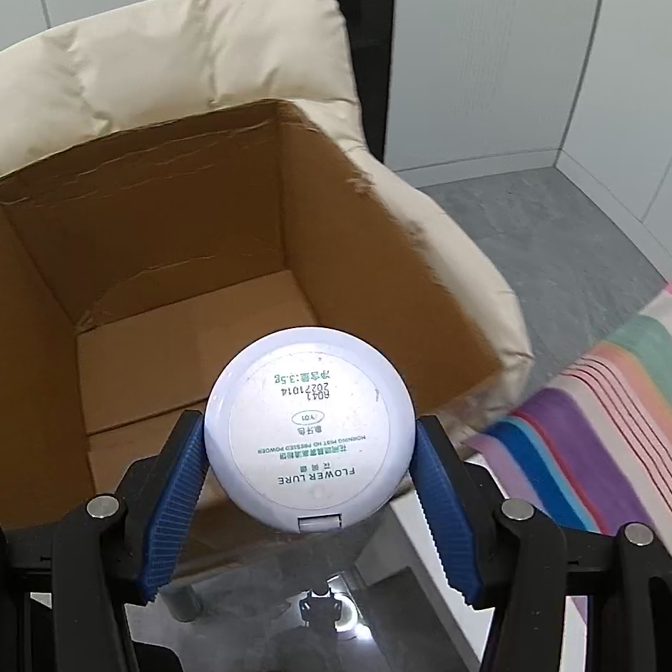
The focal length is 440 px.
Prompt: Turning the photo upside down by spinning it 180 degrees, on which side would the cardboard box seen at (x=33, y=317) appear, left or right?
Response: right

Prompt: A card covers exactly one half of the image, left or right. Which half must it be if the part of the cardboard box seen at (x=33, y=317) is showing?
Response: right

